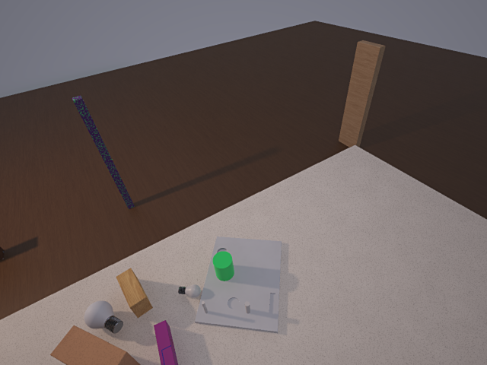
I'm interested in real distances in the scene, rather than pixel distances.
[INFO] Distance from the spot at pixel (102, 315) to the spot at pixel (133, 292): 70 millimeters
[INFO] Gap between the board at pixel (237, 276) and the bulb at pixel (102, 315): 145 millimeters
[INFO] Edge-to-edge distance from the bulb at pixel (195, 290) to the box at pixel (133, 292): 60 millimeters
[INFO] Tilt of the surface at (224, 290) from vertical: 90°
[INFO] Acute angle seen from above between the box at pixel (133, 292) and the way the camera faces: 34°
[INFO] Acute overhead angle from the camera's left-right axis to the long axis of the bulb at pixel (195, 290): 6°
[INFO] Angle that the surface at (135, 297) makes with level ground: 1°
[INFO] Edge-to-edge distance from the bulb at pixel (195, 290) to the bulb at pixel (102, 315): 120 millimeters
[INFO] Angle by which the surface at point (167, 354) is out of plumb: 89°
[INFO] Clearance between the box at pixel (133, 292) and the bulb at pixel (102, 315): 24 millimeters
